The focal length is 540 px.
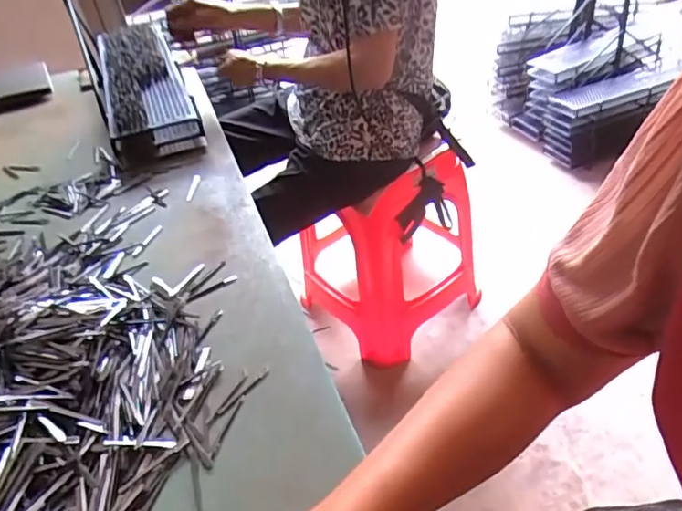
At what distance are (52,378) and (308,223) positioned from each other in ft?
1.992

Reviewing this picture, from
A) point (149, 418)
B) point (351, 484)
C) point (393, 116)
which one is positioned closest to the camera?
point (351, 484)

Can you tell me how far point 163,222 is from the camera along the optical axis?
2.751ft

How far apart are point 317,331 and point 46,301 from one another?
34.25 inches

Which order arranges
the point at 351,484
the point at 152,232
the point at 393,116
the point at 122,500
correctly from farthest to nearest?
the point at 393,116 → the point at 152,232 → the point at 122,500 → the point at 351,484

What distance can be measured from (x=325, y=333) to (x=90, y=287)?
81.4 centimetres

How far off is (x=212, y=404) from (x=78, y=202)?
51.2 centimetres

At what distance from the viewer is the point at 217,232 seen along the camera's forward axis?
789 mm

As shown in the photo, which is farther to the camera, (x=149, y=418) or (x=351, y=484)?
(x=149, y=418)

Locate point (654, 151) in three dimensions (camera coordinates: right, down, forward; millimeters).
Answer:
(155, -52, 254)

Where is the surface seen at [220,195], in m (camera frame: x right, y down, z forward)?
(-0.187, -0.093, 0.856)

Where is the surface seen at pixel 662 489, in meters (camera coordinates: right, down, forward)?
(0.644, 0.470, 1.024)

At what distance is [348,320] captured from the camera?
4.355ft

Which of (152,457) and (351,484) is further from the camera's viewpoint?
(152,457)

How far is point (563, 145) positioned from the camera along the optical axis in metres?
1.960

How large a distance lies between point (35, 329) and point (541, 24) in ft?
7.495

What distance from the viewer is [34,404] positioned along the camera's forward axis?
526mm

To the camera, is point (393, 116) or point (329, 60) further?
point (393, 116)

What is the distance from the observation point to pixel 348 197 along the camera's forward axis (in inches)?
42.43

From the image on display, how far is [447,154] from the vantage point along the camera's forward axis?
47.63 inches

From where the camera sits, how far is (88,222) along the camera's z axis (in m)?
0.842

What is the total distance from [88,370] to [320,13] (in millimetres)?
718

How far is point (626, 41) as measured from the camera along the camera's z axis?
202.8 centimetres
